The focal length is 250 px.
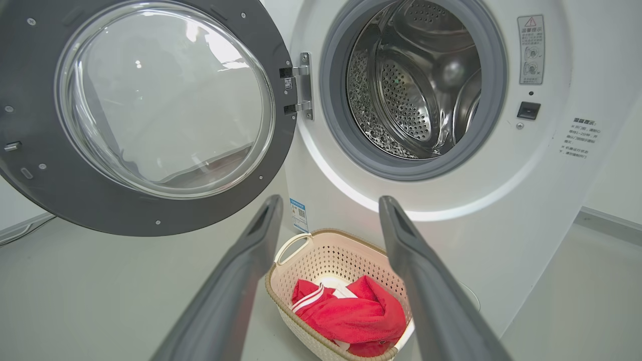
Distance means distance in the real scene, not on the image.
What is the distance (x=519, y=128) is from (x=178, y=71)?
1.569ft

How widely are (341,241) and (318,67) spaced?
1.246 feet

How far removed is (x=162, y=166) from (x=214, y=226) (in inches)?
20.26

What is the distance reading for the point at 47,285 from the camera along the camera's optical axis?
630mm

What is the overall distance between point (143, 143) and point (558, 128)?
541mm

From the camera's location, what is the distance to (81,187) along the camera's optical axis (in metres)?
0.31

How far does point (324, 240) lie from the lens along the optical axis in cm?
59.5

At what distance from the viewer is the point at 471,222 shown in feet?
1.30

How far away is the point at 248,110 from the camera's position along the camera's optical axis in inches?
16.97

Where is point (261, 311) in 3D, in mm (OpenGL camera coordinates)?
(-140, -259, -574)

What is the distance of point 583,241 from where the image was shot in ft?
2.36

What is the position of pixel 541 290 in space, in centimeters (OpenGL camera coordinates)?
(54.8, -22.2, -58.8)

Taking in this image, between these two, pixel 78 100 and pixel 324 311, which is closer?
pixel 78 100

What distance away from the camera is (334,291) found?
1.756 ft

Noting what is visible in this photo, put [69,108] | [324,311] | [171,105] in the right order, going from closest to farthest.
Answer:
[69,108] → [171,105] → [324,311]

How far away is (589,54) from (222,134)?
1.589 feet

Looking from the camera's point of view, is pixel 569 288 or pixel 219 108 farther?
pixel 569 288

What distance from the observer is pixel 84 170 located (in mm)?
311

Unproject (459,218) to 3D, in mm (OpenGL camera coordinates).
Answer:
(231, -30, -409)

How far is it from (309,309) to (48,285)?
0.74 meters

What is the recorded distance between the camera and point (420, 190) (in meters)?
0.45

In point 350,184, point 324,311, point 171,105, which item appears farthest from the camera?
point 350,184

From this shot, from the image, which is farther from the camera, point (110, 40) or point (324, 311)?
point (324, 311)
